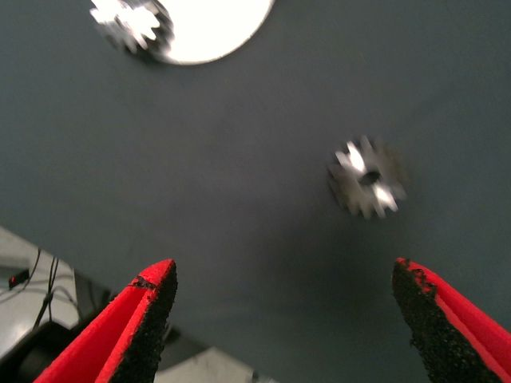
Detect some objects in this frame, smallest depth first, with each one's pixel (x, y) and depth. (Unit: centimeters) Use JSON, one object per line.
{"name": "silver metal gear", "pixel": [142, 27], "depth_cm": 19.7}
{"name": "white round disc", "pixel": [204, 31], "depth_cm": 19.8}
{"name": "silver metal gear", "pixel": [367, 177], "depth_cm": 22.7}

